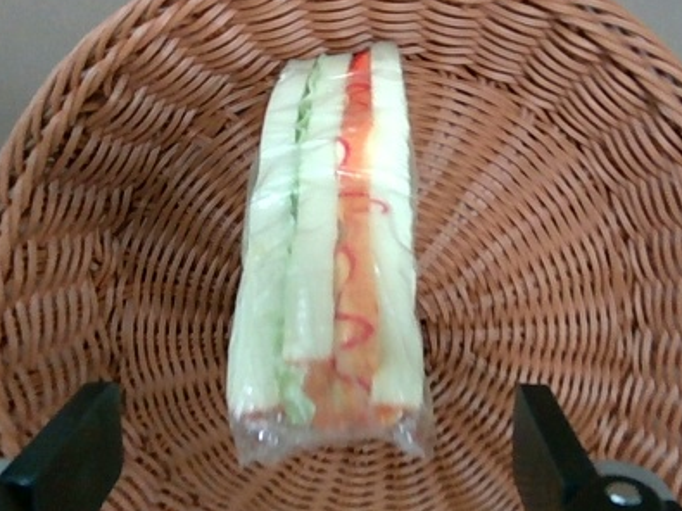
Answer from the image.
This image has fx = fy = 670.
Is the gripper lined up with the sandwich to within 5 cm?

yep

how far in front of the tool tip is the sandwich, along the approach
(Unit: cm) A rough figure will do.

~3 cm

